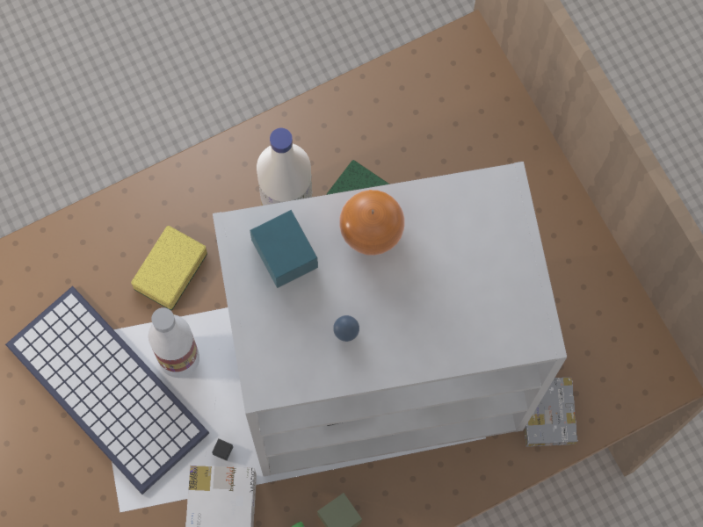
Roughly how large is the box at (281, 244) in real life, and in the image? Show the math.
Physical size ≈ 7.5 cm
Edges: (270, 220), (298, 277)
Size in pixels = sqrt((298 - 270)^2 + (277 - 220)^2) = 64 px
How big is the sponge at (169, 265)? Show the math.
Physical size ≈ 10.7 cm
Edges: (150, 297), (188, 236)
Size in pixels = sqrt((188 - 150)^2 + (297 - 236)^2) = 72 px
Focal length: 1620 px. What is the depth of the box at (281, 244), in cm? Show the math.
Depth = focal length * physical size / size in pixels = 1620 * 7.5 / 64 = 189.8 cm
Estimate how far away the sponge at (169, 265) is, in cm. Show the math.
Depth = focal length * physical size / size in pixels = 1620 * 10.7 / 72 = 240.8 cm
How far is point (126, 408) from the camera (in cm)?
233.8
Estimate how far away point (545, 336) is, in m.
1.903
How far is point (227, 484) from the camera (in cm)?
226.0
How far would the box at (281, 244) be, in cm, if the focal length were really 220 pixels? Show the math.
Depth = focal length * physical size / size in pixels = 220 * 7.5 / 64 = 25.8 cm
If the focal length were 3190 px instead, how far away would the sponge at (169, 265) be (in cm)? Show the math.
Depth = focal length * physical size / size in pixels = 3190 * 10.7 / 72 = 474.1 cm
